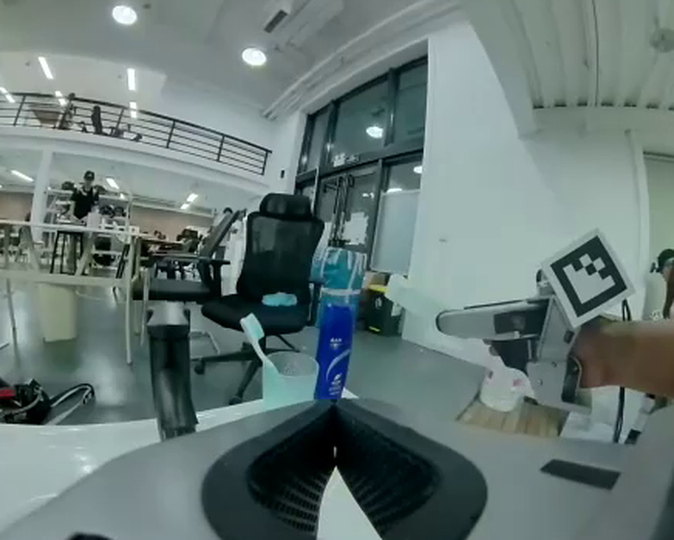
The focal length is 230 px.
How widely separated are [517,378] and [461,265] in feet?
4.346

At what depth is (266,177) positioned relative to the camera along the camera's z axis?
5749 mm

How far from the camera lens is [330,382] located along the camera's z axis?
33.1cm

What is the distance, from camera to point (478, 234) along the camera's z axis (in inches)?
87.80

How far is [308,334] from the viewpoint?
7.206 feet

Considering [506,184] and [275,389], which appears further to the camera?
[506,184]

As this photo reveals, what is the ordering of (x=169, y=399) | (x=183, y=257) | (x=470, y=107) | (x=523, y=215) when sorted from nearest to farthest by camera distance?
(x=169, y=399) → (x=183, y=257) → (x=523, y=215) → (x=470, y=107)

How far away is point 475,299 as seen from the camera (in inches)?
85.99

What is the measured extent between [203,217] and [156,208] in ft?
4.563

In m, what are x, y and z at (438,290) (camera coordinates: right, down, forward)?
(1.129, 0.215, 2.485)

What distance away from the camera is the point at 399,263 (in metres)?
3.260

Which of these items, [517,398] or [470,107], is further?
[470,107]

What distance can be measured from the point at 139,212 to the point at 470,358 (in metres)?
7.792

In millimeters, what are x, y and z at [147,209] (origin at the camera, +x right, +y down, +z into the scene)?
(-5206, -1755, 5314)

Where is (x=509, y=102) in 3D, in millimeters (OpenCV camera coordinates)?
(1509, -1486, 1559)

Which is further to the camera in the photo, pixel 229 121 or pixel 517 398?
pixel 229 121

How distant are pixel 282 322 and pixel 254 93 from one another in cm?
637.3

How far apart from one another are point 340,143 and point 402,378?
14.809ft

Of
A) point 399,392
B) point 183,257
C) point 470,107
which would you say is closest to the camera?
point 183,257

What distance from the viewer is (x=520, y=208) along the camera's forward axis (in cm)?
193.7

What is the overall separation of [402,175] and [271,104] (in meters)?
4.227

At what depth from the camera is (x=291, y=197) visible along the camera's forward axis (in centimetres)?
151.2

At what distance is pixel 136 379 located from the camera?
88.6 centimetres
